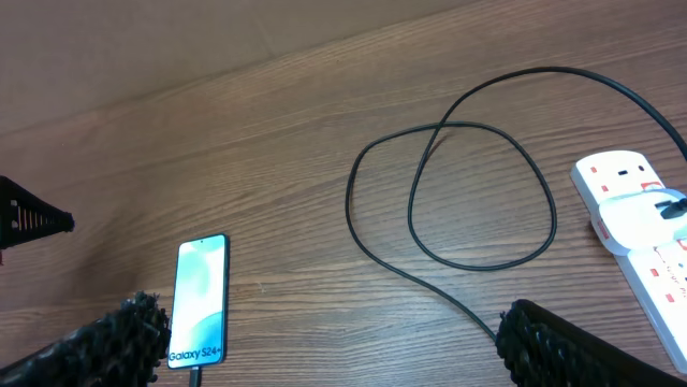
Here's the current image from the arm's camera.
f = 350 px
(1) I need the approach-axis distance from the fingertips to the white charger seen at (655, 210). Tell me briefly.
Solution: Close to 192 millimeters.
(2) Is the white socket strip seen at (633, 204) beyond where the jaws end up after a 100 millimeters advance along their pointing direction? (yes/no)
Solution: yes
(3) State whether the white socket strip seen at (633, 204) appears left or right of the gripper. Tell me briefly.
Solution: Right, that's it.
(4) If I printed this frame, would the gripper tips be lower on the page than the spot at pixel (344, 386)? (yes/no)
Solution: No.
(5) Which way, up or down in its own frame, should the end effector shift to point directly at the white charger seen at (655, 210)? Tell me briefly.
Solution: You'd move down.
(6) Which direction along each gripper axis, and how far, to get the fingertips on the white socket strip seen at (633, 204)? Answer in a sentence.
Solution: Move 257 millimeters to the right, 65 millimeters down and 201 millimeters forward.
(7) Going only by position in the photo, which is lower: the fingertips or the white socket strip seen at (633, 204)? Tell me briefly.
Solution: The fingertips are lower in the photo.
